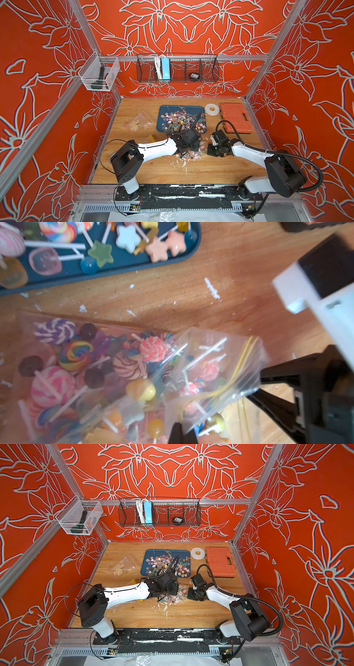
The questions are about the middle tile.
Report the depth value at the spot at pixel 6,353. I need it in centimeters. 14.5 centimeters
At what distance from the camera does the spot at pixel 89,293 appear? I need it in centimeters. 16.8 centimeters
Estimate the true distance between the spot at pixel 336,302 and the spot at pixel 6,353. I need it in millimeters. 255 millimeters
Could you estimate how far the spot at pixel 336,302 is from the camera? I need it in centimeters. 12.2 centimeters
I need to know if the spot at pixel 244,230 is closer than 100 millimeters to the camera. no
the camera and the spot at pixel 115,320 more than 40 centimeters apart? no
